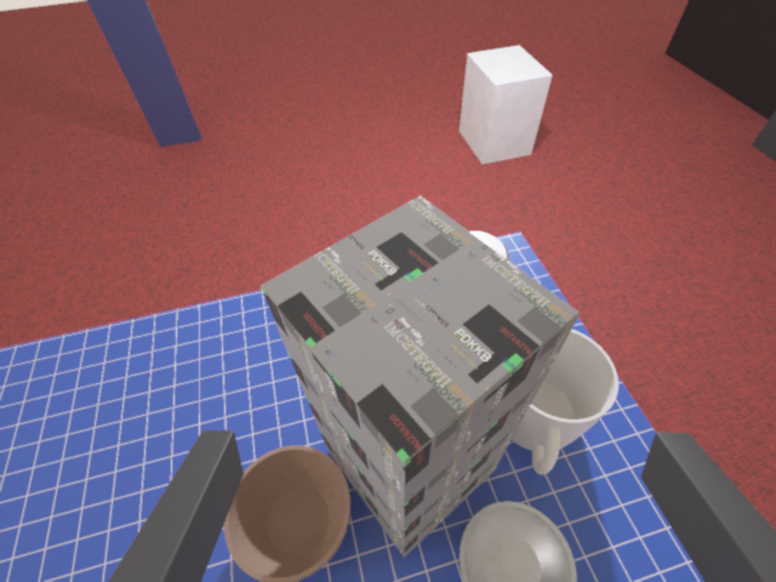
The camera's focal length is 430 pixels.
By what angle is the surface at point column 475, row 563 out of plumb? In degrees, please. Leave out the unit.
47
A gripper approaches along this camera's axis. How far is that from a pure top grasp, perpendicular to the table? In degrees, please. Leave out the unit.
39
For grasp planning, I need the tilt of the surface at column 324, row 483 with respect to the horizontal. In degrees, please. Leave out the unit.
56
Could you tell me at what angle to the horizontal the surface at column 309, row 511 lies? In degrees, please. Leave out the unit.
0
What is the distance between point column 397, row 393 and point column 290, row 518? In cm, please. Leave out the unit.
27.1
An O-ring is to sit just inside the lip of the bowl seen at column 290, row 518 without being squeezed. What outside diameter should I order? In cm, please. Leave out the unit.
9.4
